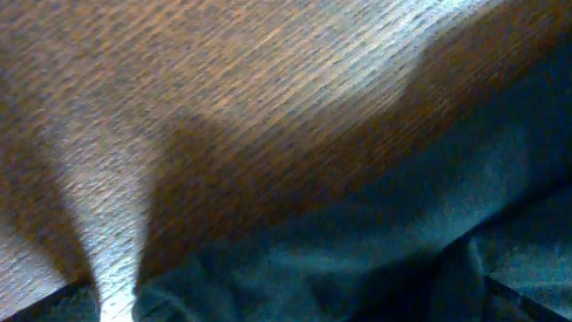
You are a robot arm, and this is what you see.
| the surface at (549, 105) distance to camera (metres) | 0.095 |
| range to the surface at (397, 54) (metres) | 0.095 |
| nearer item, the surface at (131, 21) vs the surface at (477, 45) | surface at (131, 21) |
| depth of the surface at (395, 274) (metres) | 0.096 |
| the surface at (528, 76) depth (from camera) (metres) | 0.101 |
